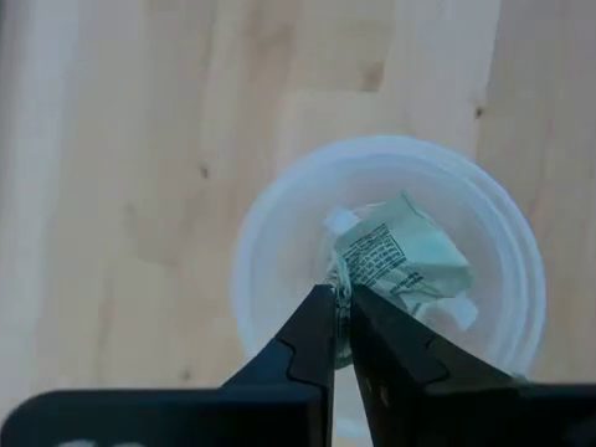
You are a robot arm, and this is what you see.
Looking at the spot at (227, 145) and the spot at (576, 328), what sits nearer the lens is the spot at (576, 328).
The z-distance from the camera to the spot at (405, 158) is 6 inches.
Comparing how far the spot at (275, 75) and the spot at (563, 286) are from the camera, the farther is the spot at (275, 75).
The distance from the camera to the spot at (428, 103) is 7 inches.
